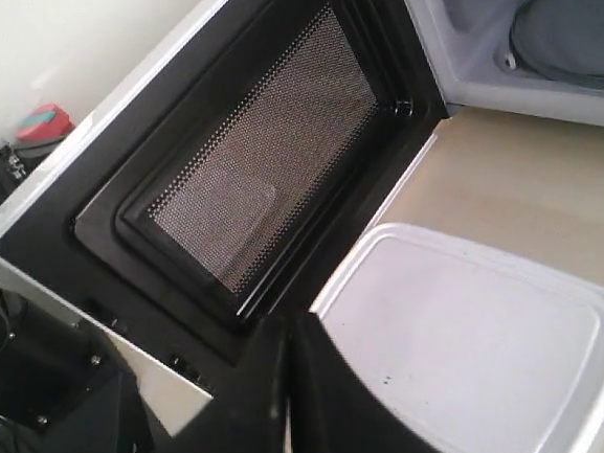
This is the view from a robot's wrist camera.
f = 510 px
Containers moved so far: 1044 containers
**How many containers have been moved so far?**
So far, 1044 containers have been moved.

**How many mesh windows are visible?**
Just one

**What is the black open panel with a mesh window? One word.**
Door

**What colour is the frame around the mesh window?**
Black

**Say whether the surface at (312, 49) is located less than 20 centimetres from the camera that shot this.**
No.

